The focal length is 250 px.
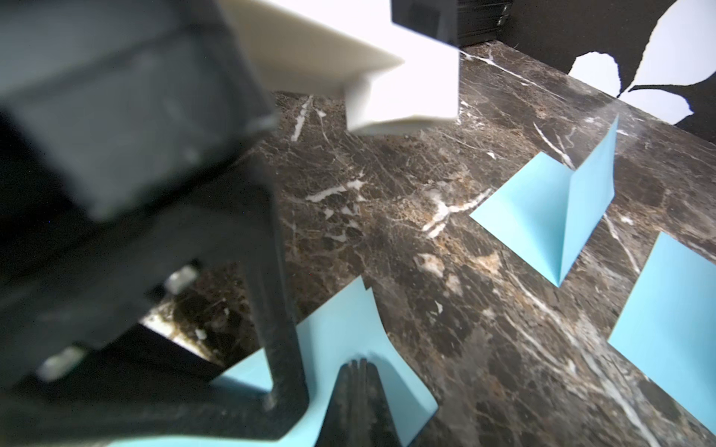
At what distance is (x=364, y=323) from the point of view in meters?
0.112

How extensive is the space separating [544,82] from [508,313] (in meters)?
0.319

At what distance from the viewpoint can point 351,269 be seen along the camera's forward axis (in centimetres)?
12.9

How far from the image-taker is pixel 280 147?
175 millimetres

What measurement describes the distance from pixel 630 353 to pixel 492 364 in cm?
7.6

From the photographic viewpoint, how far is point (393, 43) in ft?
0.200

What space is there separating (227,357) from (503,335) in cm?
12.4

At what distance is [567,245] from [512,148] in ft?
0.366

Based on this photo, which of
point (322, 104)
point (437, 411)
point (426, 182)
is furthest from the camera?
point (322, 104)

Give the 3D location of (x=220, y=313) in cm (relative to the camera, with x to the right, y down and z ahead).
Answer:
(-5.8, 3.4, 10.8)

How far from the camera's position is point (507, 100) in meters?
0.266

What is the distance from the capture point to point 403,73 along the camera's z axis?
6.6 centimetres

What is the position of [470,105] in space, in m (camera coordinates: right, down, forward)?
(0.115, -0.115, 0.248)

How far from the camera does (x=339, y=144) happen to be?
18.5cm

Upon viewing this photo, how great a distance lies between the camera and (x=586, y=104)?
0.939 ft

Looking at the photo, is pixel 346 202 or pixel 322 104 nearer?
pixel 346 202

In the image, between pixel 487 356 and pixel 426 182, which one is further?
pixel 426 182
